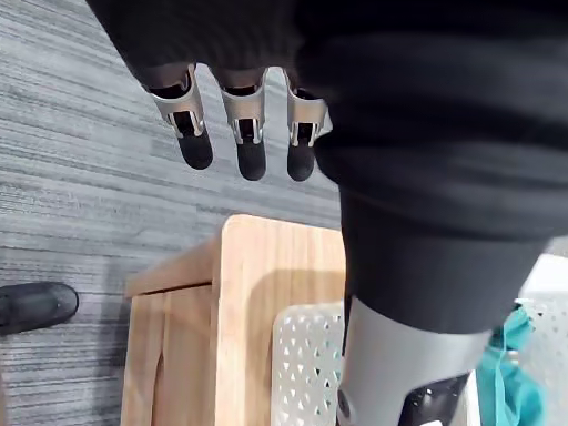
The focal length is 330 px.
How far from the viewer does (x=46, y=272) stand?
22.58 inches

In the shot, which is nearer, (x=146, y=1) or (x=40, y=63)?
(x=146, y=1)

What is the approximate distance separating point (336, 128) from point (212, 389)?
224mm

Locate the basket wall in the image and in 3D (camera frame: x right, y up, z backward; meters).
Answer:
[311, 386], at (0.016, -0.101, -0.191)

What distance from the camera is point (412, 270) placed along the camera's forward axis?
5.4 centimetres

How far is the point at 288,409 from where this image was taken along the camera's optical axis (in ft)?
0.663

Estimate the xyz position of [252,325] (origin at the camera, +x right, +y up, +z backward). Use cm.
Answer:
(-2.2, -7.9, -23.3)

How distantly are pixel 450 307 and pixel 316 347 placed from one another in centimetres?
15.3

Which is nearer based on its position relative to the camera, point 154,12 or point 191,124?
point 154,12

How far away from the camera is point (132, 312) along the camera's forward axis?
0.553 meters

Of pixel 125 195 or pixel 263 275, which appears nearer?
pixel 263 275

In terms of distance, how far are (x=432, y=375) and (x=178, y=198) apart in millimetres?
690

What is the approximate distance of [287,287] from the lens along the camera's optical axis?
0.243 metres

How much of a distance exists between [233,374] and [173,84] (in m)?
0.182

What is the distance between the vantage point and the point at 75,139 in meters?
0.639

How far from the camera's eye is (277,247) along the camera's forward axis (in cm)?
24.8

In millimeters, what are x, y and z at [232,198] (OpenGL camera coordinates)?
(-116, 33, -767)

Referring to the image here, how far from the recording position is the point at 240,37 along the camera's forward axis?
2.72 inches

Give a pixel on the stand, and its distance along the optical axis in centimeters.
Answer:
(239, 322), 23.2 centimeters
